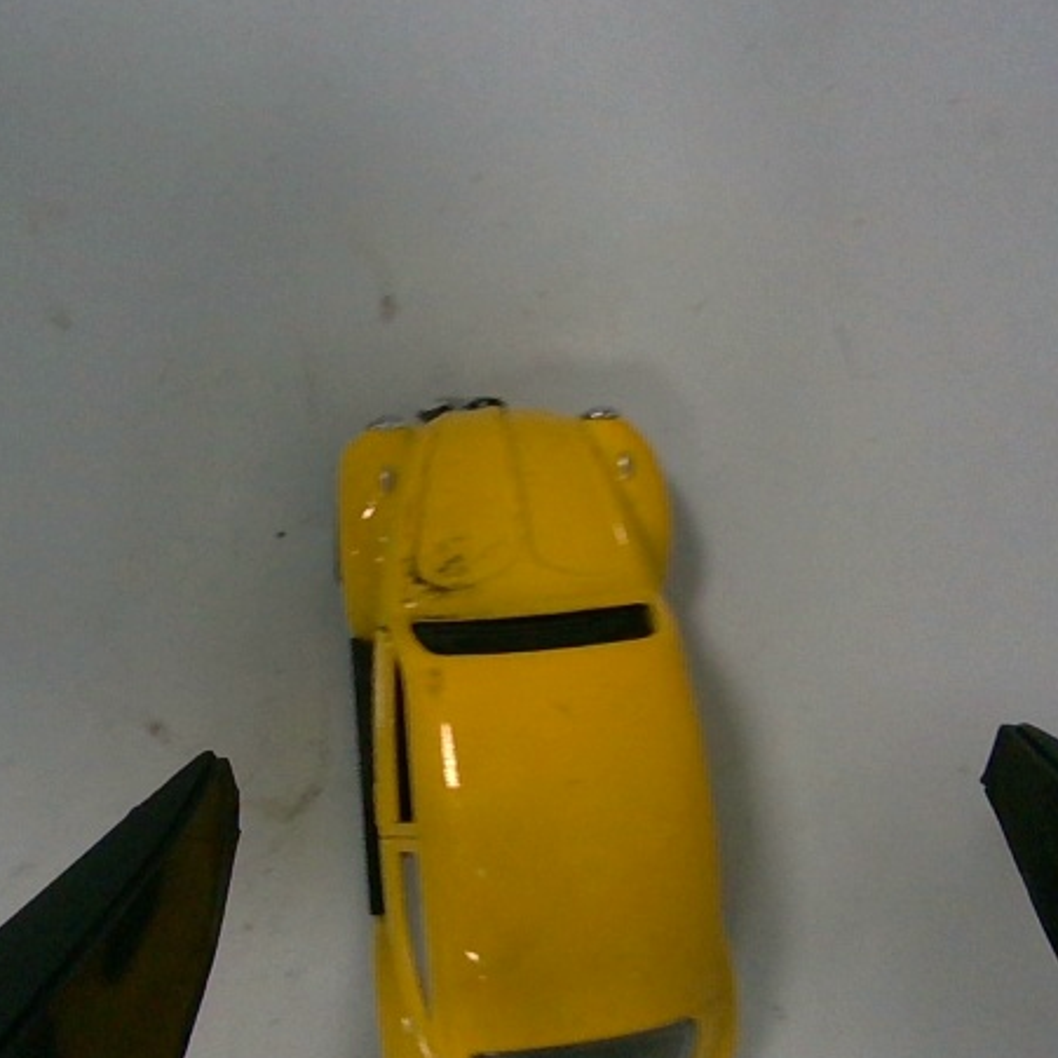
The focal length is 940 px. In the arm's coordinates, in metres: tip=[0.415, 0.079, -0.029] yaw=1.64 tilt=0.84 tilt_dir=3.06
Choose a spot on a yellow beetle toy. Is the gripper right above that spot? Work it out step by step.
Yellow beetle toy: at (533, 798)
Spot straight below the gripper: (565, 762)
Gap right in the picture ≈ -0.003 m
Gap up in the picture ≈ -0.004 m
Picture right, in the arm's axes = (cos(yaw), sin(yaw)) = (cos(1.64), sin(1.64)) = (-0.069, 0.998)
Picture up, in the arm's axes = (-sin(yaw), cos(yaw)) = (-0.998, -0.069)
Move = gap right * picture right + gap up * picture up = -0.003 * (-0.069, 0.998) + (-0.004) * (-0.998, -0.069) = (0.004, -0.003) m
New position = tip + move = (0.415, 0.079) + (0.004, -0.003) = (0.419, 0.076) m
Length of the move = sqrt(0.004^2 + (-0.003)^2) = 0.005 m
Lined up (within 0.02 m)? 0.005 < 0.02, so yes
